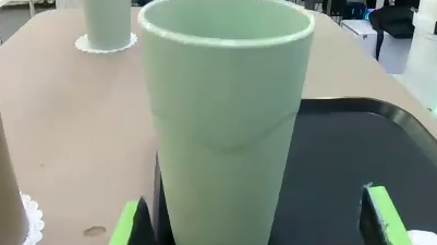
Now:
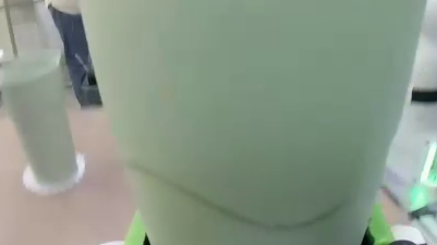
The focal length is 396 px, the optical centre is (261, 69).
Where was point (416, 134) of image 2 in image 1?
[435, 65]
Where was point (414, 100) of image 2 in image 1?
[436, 34]
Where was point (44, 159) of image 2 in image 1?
[103, 21]
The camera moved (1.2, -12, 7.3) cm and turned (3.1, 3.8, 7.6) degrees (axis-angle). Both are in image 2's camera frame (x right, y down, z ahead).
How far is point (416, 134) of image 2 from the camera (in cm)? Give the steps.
In image 1: (435, 65)
Lens distortion: too large to triangulate
Depth ≈ 63.2 cm
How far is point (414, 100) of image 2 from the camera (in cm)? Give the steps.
In image 1: (436, 34)
Lens distortion: too large to triangulate
Depth ≈ 61.7 cm
